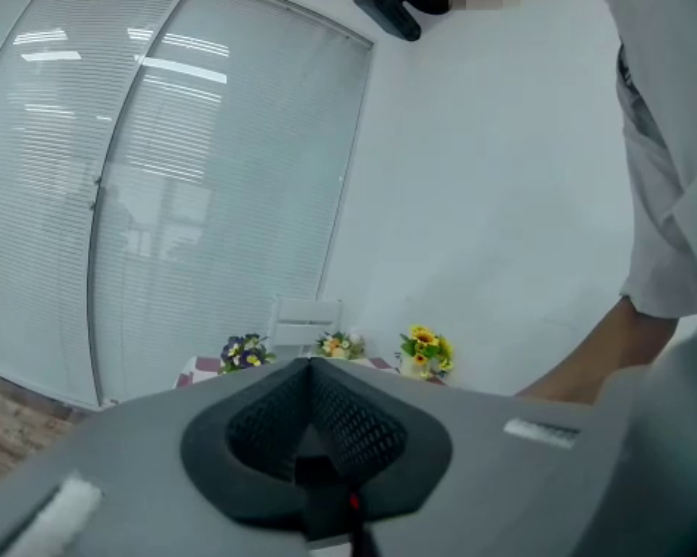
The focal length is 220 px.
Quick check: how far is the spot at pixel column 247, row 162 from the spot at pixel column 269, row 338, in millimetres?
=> 805
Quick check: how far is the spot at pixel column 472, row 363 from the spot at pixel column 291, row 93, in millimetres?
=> 1327
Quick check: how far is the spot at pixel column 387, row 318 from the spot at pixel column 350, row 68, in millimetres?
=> 1309
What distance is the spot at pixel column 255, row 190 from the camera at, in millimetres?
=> 838
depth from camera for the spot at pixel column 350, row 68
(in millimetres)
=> 866
